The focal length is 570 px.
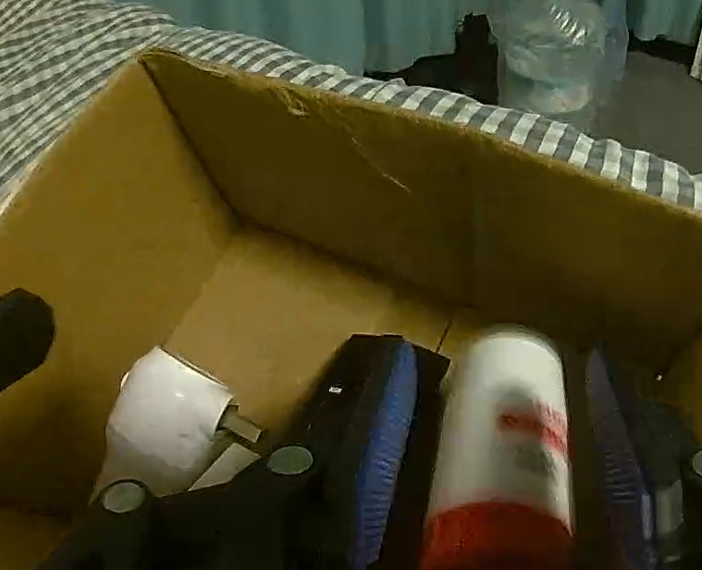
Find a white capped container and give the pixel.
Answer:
[502, 440]

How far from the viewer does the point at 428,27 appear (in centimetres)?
166.1

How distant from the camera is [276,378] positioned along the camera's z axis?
242 mm

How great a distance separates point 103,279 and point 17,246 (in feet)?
0.150

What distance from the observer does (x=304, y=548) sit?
0.077 metres

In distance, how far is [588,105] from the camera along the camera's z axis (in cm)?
136.1

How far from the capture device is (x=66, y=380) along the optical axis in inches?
8.50

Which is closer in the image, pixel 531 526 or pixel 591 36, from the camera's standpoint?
pixel 531 526

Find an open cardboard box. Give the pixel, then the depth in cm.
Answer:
(281, 187), 22.6 cm

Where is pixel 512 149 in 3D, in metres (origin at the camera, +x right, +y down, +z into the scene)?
(0.042, -0.035, 0.142)

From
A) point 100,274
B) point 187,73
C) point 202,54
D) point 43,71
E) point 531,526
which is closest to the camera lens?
point 531,526

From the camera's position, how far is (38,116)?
0.432 m

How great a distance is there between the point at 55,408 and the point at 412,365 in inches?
6.66

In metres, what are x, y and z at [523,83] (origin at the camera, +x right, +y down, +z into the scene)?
(0.427, -0.508, 1.331)

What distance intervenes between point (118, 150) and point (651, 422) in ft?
0.647

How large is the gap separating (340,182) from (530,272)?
7.2 centimetres

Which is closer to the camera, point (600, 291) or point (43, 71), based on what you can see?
point (600, 291)

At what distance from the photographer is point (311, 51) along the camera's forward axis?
1356 mm

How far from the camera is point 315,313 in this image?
0.252 m
